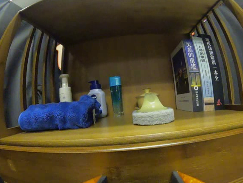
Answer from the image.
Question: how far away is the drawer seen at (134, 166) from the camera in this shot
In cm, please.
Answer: 13.5 cm or so.

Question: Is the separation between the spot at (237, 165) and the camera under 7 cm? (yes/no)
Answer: no

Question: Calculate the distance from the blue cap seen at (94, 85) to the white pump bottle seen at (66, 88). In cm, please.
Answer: About 10.9 cm, straight-line.

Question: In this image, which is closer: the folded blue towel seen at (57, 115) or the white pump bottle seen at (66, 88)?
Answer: That would be the folded blue towel.

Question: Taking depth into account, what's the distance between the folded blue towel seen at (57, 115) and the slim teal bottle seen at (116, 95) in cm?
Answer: Around 25.3 cm, point to point.

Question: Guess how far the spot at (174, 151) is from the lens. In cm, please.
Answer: Its depth is about 13.4 cm.

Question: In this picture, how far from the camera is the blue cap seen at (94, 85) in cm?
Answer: I'd say 49.3 cm.

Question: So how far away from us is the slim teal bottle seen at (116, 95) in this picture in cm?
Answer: The depth is 48.0 cm.

